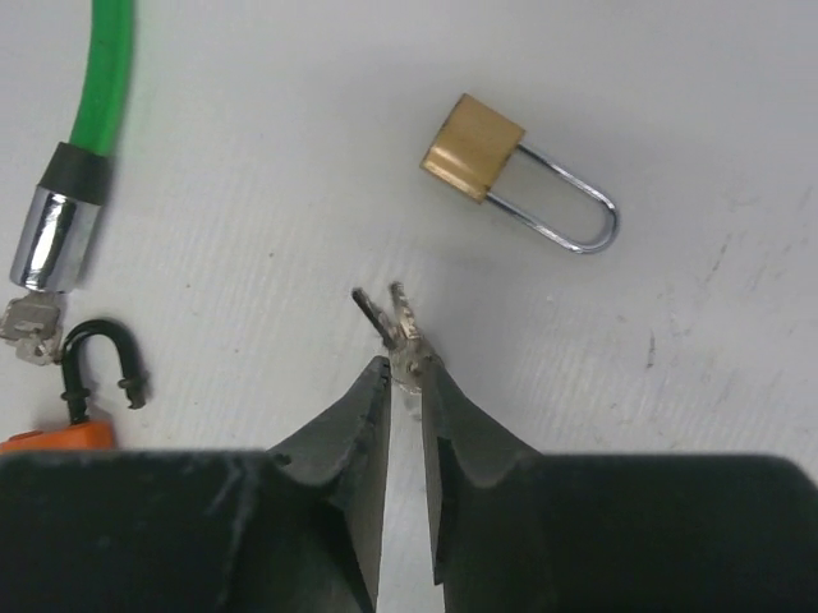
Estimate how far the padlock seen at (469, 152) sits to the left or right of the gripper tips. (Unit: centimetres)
Right: 2.2 cm

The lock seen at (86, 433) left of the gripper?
Yes

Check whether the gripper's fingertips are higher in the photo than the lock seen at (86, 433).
Yes

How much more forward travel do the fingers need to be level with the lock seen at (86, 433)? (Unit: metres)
0.007 m

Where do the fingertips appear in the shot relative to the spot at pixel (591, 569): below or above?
Above

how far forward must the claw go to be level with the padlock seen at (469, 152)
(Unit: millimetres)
72 mm

